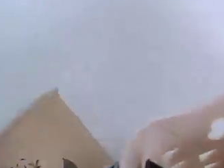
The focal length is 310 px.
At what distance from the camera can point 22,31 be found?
0.262 m

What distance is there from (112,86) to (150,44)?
0.152 ft

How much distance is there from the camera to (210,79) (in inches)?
10.02

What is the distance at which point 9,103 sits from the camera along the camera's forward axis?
0.256 m

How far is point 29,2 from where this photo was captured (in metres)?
0.264

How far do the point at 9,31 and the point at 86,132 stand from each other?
0.100 meters

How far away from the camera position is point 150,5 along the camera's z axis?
26.1 centimetres

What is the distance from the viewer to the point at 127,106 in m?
0.254

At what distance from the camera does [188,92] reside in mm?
254

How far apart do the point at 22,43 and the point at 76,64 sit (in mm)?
45

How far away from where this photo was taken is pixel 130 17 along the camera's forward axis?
260 mm

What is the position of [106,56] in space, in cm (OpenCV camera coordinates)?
(-0.4, -2.2, 25.8)

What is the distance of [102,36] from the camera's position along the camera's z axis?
260 mm

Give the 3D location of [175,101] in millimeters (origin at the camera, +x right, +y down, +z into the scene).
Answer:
(52, 15, 254)

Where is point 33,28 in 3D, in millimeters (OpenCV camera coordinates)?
(-62, -43, 262)

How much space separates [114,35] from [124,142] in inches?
3.46

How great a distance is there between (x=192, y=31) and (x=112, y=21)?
0.066 metres

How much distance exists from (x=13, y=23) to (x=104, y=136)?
0.377 ft
